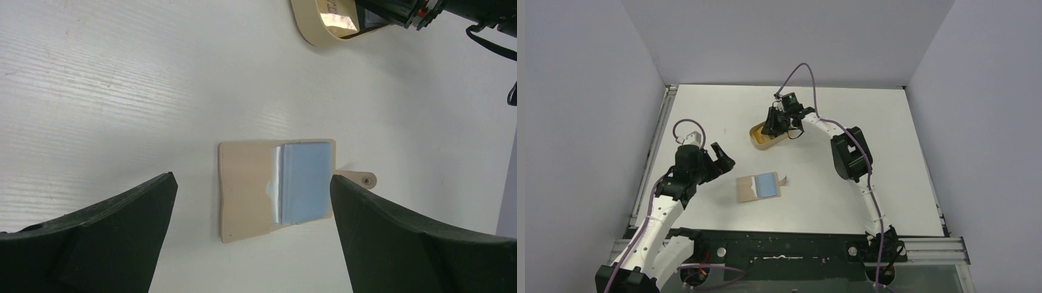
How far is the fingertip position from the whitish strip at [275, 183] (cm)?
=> 15.8 cm.
